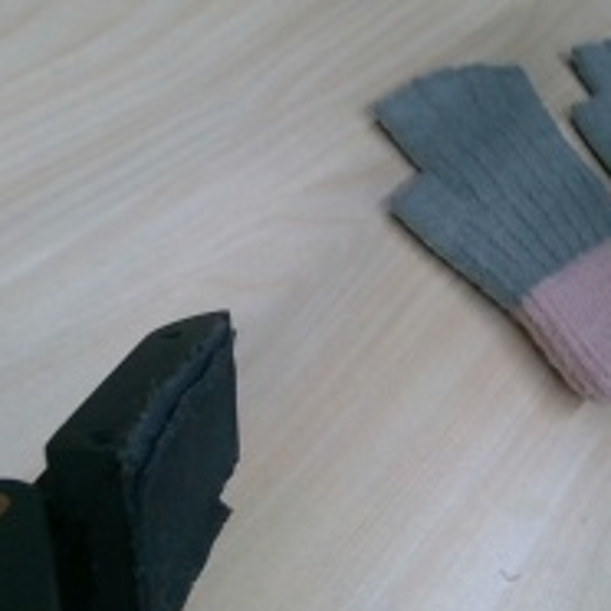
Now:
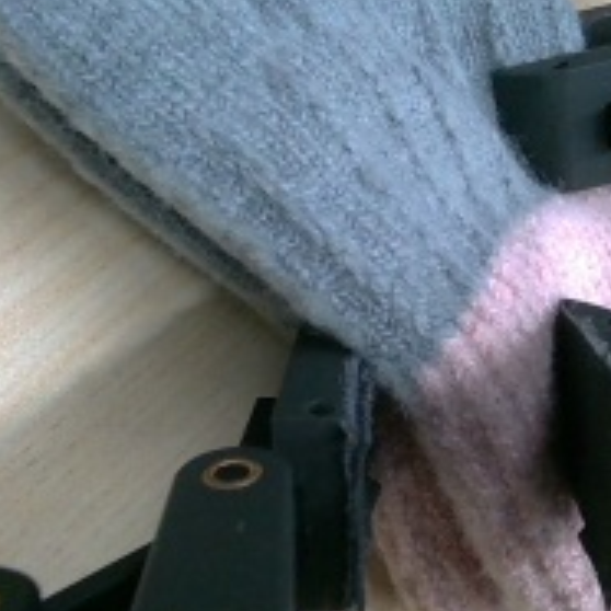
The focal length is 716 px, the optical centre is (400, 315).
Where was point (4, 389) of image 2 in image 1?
[418, 316]
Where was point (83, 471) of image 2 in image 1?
[445, 342]
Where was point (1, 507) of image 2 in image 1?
[425, 351]
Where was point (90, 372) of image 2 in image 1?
[441, 312]
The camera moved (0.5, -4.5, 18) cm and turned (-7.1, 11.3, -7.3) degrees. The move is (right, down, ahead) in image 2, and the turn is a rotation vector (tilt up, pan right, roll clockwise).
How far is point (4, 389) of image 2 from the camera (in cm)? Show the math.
Match in image 1: (418, 316)
Lens distortion: small
Corrected for the turn = (418, 316) rotated by (7.1, -11.3, 7.3) degrees = (281, 219)
Disparity in x = 281 - 4 = 277 px
Pixels from centre = 281 - 400 = -119 px
Depth = (focal length * move right - pixels from centre * move ahead) / disparity = (716 * 0.5 - (-119) * 18) / 277 = (358 - (-2142)) / 277 = 2500 / 277 = 9.0 cm
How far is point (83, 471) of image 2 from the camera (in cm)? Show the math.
Match in image 1: (445, 342)
Lens distortion: small
Corrected for the turn = (445, 342) rotated by (7.1, -11.3, 7.3) degrees = (305, 249)
Disparity in x = 305 - 83 = 222 px
Pixels from centre = 305 - 400 = -95 px
Depth = (focal length * move right - pixels from centre * move ahead) / disparity = (716 * 0.5 - (-95) * 18) / 222 = (358 - (-1710)) / 222 = 2068 / 222 = 9.3 cm
